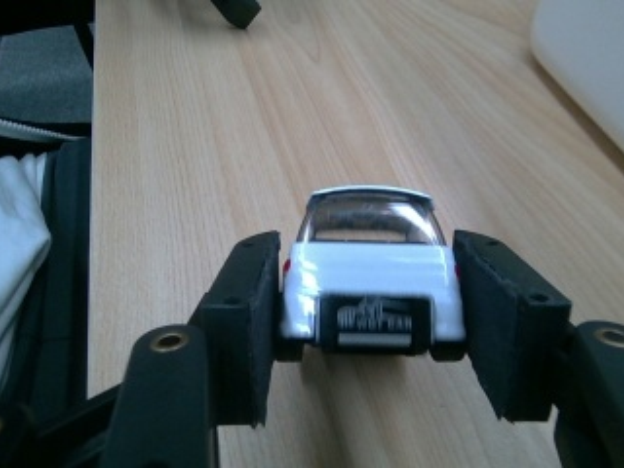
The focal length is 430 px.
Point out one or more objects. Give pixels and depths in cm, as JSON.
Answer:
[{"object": "small white toy car", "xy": [367, 283], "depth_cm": 8.7}]

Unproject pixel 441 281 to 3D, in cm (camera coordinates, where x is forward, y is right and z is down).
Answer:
(8.8, 2.7, 1.0)

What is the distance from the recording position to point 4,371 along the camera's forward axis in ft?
0.56

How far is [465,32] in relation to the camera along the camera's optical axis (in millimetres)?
265

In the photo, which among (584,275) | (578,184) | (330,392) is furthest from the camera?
(578,184)

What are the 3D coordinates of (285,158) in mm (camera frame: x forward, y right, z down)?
(196, -12, -34)

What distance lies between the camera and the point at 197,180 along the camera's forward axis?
18.9cm

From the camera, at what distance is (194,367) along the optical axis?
0.06 metres

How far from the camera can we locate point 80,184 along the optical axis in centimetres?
28.4

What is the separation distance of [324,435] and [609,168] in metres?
0.17

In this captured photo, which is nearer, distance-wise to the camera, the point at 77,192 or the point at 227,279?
the point at 227,279

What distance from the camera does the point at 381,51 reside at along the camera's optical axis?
25.2 centimetres

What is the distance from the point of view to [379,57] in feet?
0.81

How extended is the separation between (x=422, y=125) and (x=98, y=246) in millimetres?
155

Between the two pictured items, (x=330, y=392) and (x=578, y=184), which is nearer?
(x=330, y=392)

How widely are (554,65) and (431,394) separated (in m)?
0.19

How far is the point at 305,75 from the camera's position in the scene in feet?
0.78

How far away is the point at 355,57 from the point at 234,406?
0.22 m
